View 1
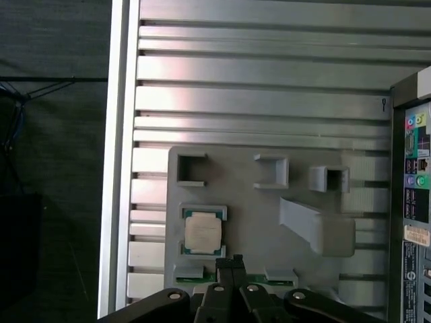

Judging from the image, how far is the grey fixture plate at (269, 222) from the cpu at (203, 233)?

I'd say 8.4cm.

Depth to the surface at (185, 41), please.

It's about 34.7cm away.

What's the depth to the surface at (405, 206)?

31.7cm or so.

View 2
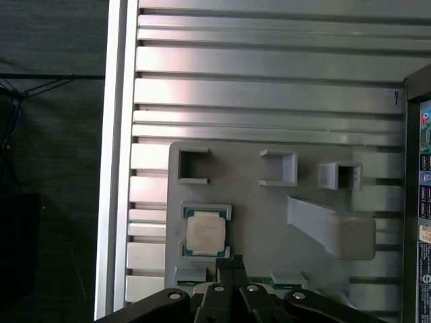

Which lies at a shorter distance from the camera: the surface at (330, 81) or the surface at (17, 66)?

The surface at (330, 81), I think.

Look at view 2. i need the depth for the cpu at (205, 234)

The camera is 29.8cm from the cpu at (205, 234).

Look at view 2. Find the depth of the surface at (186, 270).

Somewhere near 30.7cm.

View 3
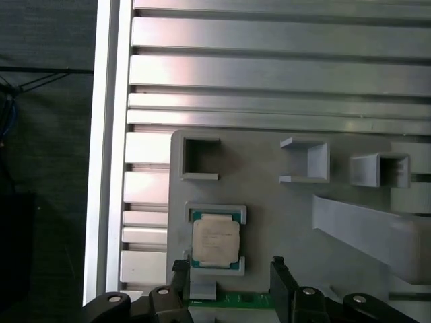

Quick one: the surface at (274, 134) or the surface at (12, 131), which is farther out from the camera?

The surface at (12, 131) is further.

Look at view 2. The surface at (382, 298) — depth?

Somewhere near 31.9cm.

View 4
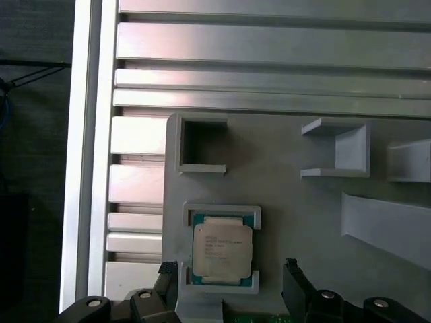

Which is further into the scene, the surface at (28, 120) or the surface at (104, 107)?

Farther: the surface at (28, 120)

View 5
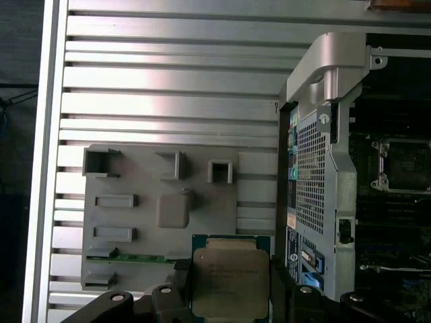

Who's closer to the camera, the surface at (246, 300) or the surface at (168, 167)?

The surface at (246, 300), it seems.

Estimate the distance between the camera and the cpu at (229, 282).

Approximately 14.8cm.

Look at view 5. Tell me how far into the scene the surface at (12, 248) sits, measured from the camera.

About 118.4cm.

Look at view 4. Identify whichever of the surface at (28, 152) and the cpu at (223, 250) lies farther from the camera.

The surface at (28, 152) lies farther out.

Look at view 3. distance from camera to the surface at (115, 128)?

I'd estimate 27.2cm.

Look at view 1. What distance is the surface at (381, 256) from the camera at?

I'd say 33.8cm.

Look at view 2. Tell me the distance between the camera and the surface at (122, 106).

Somewhere near 32.8cm.

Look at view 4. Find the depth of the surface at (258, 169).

It's 21.2cm away.

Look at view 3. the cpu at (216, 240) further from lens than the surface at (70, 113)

Nope.

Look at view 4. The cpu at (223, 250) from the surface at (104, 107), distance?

15.0cm or so.

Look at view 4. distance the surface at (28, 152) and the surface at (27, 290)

55.3cm or so.

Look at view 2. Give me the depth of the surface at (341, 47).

32.7cm from the camera.

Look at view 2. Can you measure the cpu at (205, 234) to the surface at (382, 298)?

Estimated: 23.0cm.

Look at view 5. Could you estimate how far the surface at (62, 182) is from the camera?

Close to 39.3cm.

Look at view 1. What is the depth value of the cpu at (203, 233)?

The camera is 31.7cm from the cpu at (203, 233).

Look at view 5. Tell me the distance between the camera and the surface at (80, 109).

The surface at (80, 109) sits about 39.7cm away.

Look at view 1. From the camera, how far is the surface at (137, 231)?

34.0cm from the camera.

